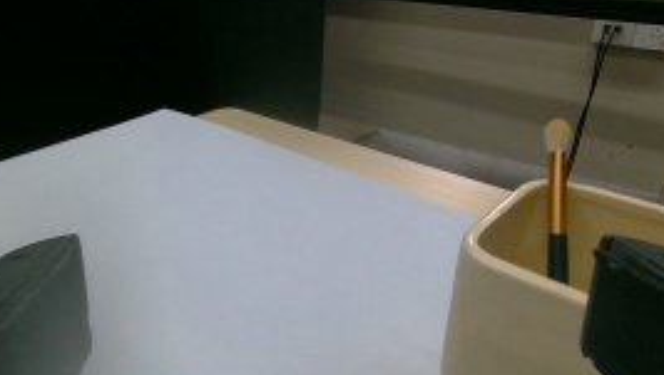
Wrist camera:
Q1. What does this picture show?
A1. It's a wrist-camera view of a white sheet-like surface on a light wood table, with a brush standing in a cream container at the right and dark gripper fingers at the edges.

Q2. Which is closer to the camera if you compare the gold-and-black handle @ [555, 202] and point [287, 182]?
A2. The gold-and-black handle @ [555, 202], by the look of it.

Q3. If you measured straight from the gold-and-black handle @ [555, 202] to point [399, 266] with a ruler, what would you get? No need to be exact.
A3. Best guess: 6 inches.

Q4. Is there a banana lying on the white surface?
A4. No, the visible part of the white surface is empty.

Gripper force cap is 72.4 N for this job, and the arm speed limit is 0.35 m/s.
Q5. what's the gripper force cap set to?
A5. The gripper force cap is 72.4 N.

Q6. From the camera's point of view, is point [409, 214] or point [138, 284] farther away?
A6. I think point [409, 214].

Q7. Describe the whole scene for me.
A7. A plain white surface covers most of a light wood tabletop, and a cream container with rounded corners sits at the right holding a soft-tipped brush. Dark gripper fingers poke in at the lower left and right edges. Behind the table there's a large dark area on the left and a beige wall with a power outlet and black cables at the upper right.

